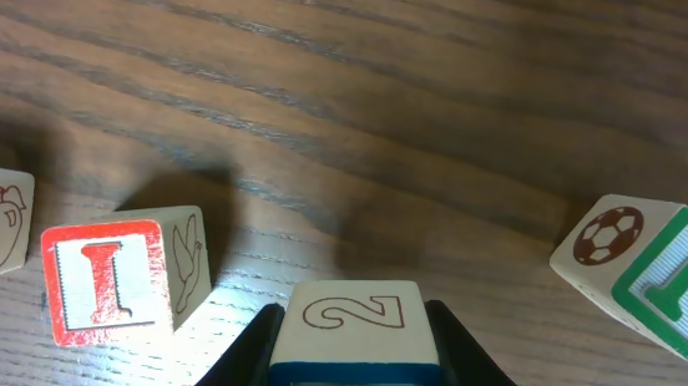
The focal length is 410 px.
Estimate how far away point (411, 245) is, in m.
0.13
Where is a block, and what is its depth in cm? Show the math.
Pixel: (354, 361)
Edges: (276, 346), (434, 346)
Span in pixels = 434 − 276 = 158 px
Physical span ≈ 2.9 cm
Distance from the camera = focal length × physical span / span in pixels = 410 × 2.9 / 158 = 7.5 cm
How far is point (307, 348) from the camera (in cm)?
7.2
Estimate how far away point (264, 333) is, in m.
0.08
